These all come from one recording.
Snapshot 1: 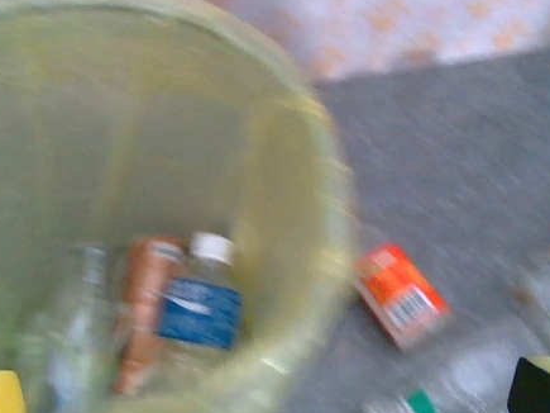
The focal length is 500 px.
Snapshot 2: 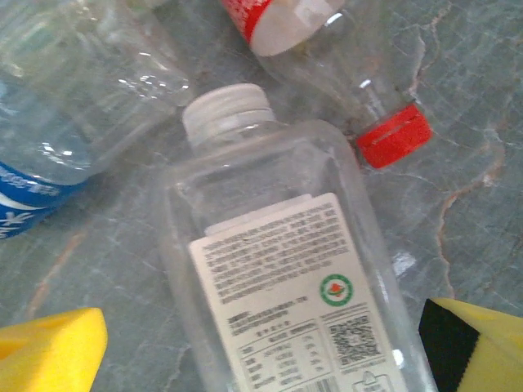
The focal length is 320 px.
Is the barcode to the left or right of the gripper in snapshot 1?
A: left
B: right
B
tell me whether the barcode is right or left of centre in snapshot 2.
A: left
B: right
B
